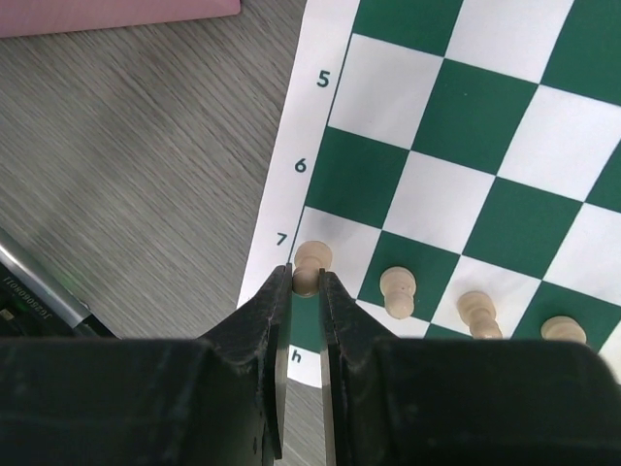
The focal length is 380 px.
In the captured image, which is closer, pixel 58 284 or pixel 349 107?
pixel 349 107

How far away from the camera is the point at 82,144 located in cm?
18.6

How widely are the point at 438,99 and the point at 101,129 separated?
155 millimetres

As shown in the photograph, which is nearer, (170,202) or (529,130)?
(529,130)

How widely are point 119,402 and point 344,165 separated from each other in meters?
0.145

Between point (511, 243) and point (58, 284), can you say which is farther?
point (58, 284)

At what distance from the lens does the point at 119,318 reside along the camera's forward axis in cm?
21.6

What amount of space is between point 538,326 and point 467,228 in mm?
58

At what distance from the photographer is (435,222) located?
167 millimetres

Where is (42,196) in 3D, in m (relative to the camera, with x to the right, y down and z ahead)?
(-0.143, -0.019, 0.199)

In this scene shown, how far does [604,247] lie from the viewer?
0.157 m

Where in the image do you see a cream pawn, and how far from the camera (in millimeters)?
(312, 258), 160 millimeters

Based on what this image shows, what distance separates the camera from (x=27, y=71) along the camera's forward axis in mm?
179

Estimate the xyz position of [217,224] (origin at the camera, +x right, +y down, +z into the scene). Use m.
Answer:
(-0.046, -0.004, 0.186)

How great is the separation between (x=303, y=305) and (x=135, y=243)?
0.094 meters

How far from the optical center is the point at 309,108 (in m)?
0.161

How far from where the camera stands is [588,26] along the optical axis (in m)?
0.135

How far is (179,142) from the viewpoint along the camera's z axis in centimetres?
17.7
